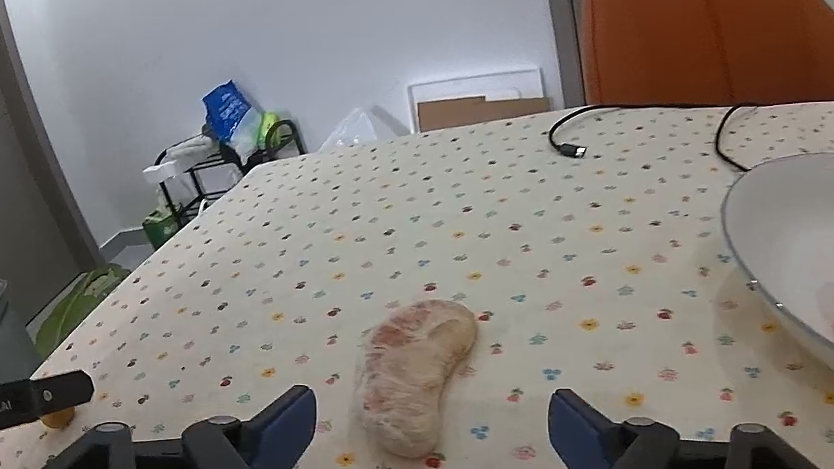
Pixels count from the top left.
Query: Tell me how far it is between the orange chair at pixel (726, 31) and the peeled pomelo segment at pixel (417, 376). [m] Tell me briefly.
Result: approx 0.651m
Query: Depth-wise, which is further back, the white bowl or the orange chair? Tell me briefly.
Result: The orange chair, by depth.
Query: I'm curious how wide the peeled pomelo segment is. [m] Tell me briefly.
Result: The peeled pomelo segment: about 0.039m.
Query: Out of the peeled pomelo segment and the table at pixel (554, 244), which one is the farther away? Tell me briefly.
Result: That would be the table.
